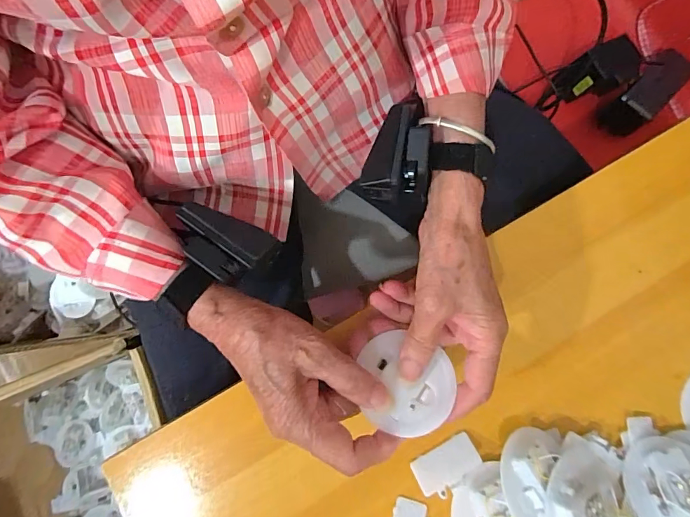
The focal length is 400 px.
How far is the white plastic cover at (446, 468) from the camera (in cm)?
29.2
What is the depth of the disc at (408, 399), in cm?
27.0
